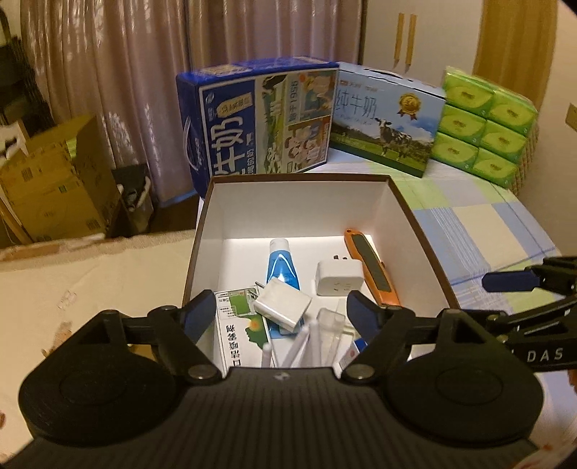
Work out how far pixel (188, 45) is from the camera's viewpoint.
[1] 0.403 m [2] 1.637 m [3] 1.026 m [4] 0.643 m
3
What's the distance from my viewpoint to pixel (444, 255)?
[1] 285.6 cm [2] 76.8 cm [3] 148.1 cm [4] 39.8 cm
4
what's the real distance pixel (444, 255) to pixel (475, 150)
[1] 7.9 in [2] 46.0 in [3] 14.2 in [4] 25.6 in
3
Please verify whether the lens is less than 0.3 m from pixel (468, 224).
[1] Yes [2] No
2
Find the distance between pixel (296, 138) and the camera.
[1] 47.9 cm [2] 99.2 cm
1
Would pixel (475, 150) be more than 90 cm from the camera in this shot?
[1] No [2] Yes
1
